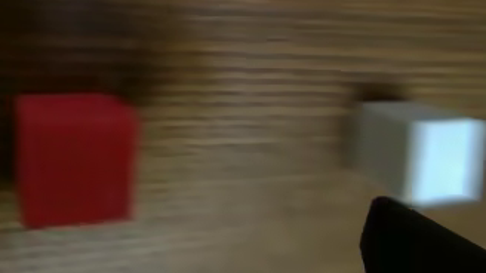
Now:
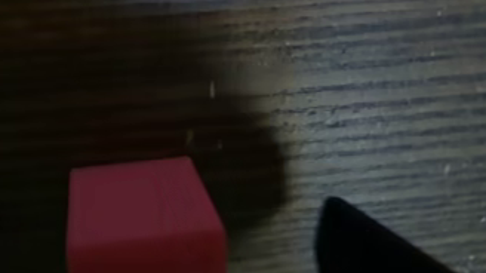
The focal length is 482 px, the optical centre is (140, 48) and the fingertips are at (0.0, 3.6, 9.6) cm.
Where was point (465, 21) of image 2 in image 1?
[299, 17]
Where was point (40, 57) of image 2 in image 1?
[5, 2]
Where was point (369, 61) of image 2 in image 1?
[234, 37]
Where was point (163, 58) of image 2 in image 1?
[94, 16]
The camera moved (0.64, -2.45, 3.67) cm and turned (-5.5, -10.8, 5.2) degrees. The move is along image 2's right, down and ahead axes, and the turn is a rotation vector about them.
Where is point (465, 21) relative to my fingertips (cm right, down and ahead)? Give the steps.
Same point in image 1: (299, 17)
Lens distortion: small
With the camera's turn undone = (299, 17) rotated by (5.5, 10.8, -5.2) degrees = (404, -55)
Disparity in y = -55 − 21 = -76 px
Pixels from centre = -55 − 48 = -103 px
Depth = (focal length × move down − pixels from centre × move ahead) / disparity = (482 × (-2.45) − (-103) × 3.67) / (-76) = (-1180.9 − (-378.01)) / (-76) = -802.89 / (-76) = 10.6 cm
Right of the camera = (x − centre x) × depth / focal length = (465 − 140) × 10.6 / 482 = 7.1 cm
Down from the camera = (y − centre y) × depth / focal length = (21 − 48) × 10.6 / 482 = -0.6 cm
From the fingertips = (right, down, depth) − fingertips = (7.1, -0.6, 10.6) − (0.0, 3.6, 9.6) = (7.1, -4.2, 1.0) cm
Would the fingertips close on that exact spot? no
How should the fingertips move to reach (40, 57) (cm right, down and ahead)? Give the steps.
Same point in image 1: (5, 2)
Lens distortion: small
With the camera's turn undone = (5, 2) rotated by (5.5, 10.8, -5.2) degrees = (92, -35)
Disparity in y = -35 − 57 = -92 px
Pixels from centre = -35 − 48 = -83 px
Depth = (focal length × move down − pixels from centre × move ahead) / disparity = (482 × (-2.45) − (-83) × 3.67) / (-92) = (-1180.9 − (-304.61)) / (-92) = -876.29 / (-92) = 9.5 cm
Right of the camera = (x − centre x) × depth / focal length = (40 − 140) × 9.5 / 482 = -2.0 cm
Down from the camera = (y − centre y) × depth / focal length = (57 − 48) × 9.5 / 482 = 0.2 cm
From the fingertips = (right, down, depth) − fingertips = (-2.0, 0.2, 9.5) − (0.0, 3.6, 9.6) = (-2.0, -3.4, -0.1) cm
Would the fingertips close on that exact spot? no
